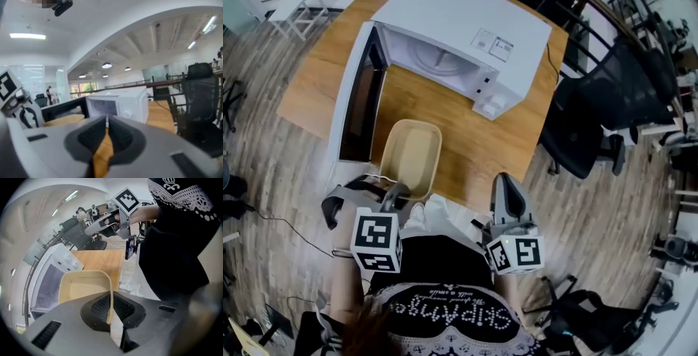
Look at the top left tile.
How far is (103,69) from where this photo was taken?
20.101ft

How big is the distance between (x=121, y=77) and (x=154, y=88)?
5072 mm

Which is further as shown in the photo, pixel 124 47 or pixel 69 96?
pixel 124 47

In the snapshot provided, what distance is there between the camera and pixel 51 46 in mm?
2101

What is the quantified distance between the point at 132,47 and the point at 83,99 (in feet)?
16.691

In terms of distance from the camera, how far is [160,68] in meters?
4.588

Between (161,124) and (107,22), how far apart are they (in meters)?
2.048

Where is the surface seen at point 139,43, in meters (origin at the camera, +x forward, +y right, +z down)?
(3.844, 1.984, -3.086)

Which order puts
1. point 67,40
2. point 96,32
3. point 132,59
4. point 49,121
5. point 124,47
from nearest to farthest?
1. point 49,121
2. point 96,32
3. point 67,40
4. point 124,47
5. point 132,59

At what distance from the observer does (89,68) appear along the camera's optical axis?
5.668m

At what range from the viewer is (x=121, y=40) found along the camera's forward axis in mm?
3290

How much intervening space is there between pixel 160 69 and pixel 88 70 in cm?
612.9

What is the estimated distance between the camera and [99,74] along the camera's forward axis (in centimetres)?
607.3

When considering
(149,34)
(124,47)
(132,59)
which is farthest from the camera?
(132,59)

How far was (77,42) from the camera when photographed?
6.753 ft

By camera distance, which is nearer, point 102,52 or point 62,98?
point 62,98

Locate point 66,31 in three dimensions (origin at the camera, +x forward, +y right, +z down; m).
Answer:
(1.812, -1.848, -2.380)

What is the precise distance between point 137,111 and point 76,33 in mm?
3374

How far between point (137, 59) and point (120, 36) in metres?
4.742

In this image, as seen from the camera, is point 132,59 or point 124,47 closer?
point 124,47

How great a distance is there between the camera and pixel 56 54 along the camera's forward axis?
2.313 m

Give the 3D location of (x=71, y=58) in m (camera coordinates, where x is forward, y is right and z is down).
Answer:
(2.411, -1.700, -1.325)

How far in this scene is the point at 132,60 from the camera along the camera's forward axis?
5.473m
